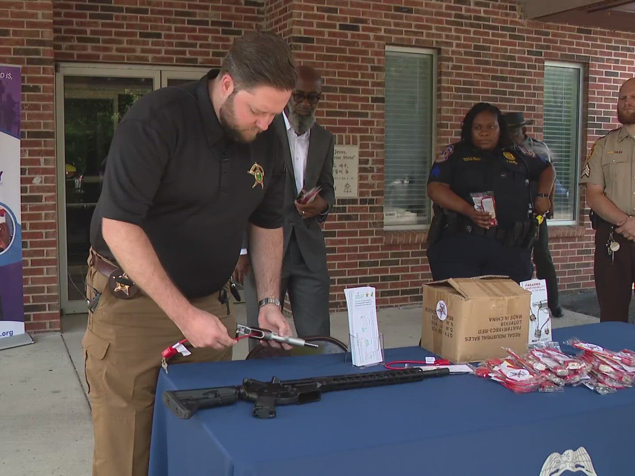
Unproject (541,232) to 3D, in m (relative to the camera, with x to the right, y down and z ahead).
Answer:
(1.97, -0.05, 6.14)

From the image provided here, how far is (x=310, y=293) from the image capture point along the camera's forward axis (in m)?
3.69

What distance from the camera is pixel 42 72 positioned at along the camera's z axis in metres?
5.18

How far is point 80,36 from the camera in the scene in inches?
224

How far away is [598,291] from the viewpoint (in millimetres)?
4943

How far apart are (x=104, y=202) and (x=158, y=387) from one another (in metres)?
0.57

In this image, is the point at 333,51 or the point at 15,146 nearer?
the point at 15,146

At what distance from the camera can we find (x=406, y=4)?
6.50m

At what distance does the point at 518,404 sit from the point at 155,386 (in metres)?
1.10

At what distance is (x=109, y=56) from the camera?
19.0 feet

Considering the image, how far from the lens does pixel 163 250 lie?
209 cm

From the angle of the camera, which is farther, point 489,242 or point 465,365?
point 489,242

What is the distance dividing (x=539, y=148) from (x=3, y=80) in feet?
14.8

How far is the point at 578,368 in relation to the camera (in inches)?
80.2

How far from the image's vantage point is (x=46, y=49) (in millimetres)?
5158

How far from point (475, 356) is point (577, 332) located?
2.38 feet

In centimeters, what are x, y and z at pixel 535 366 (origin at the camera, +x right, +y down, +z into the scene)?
(64, 38, 206)

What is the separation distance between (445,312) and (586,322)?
4529mm

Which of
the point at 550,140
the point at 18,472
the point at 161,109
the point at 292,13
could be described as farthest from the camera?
the point at 550,140

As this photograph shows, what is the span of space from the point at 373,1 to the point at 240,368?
5070 millimetres

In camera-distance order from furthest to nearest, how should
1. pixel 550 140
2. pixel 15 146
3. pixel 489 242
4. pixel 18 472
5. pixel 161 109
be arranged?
pixel 550 140, pixel 15 146, pixel 489 242, pixel 18 472, pixel 161 109

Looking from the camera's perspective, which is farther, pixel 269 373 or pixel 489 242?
pixel 489 242

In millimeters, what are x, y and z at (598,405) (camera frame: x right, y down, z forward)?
(740, 443, 1845)
